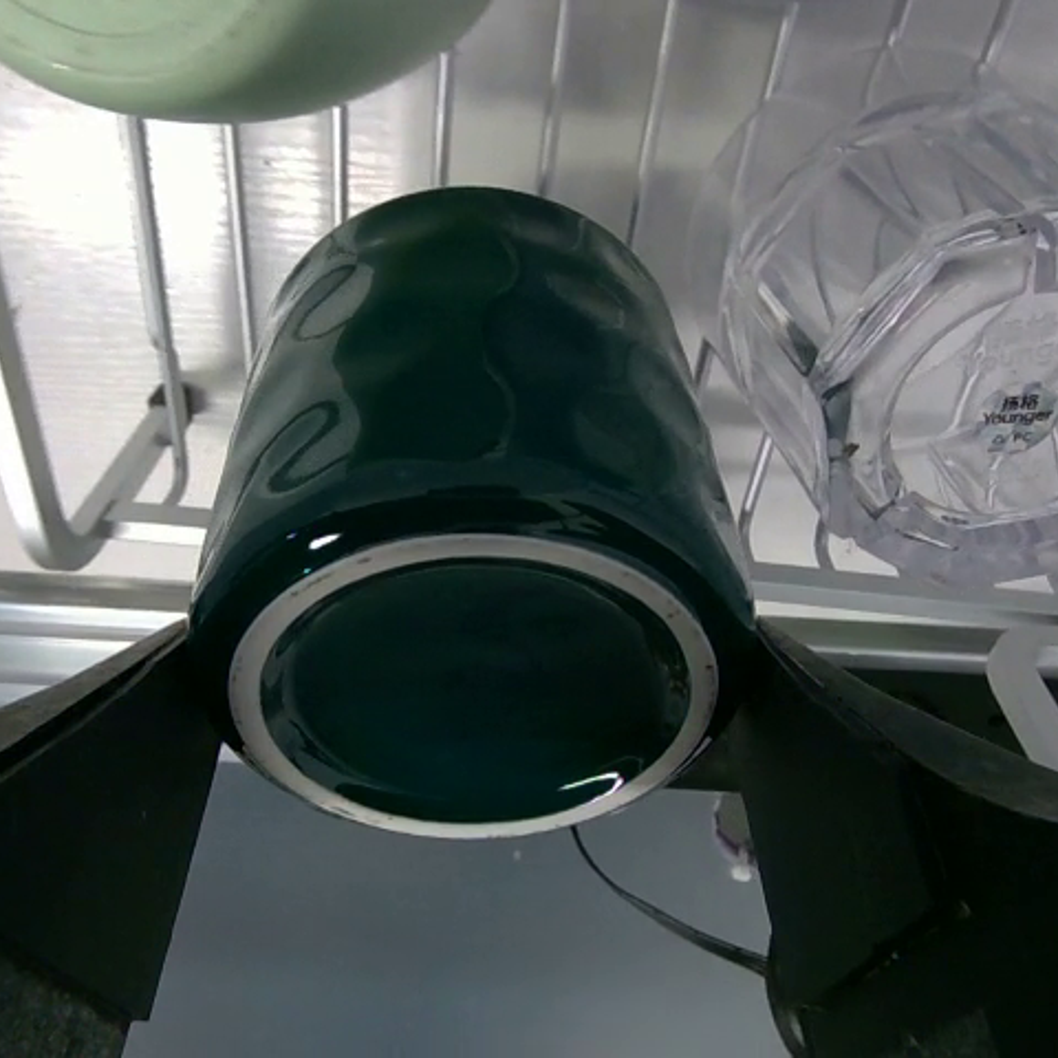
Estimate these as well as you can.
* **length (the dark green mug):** 10.7 cm
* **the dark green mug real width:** 7.4 cm
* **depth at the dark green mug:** 11.3 cm
